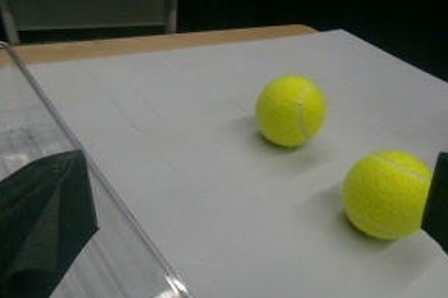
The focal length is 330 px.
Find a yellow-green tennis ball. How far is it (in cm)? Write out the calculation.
Location: (386, 187)
Opposite edges: (374, 236), (394, 150)
Size in pixels = sqrt((394 - 374)^2 + (236 - 150)^2) = 88 px
Physical size: about 6.5 cm
Distance from the camera = focal length * physical size / size in pixels = 330 * 6.5 / 88 = 24.4 cm
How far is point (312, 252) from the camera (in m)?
0.241
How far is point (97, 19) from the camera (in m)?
1.574
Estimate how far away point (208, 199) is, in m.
0.262
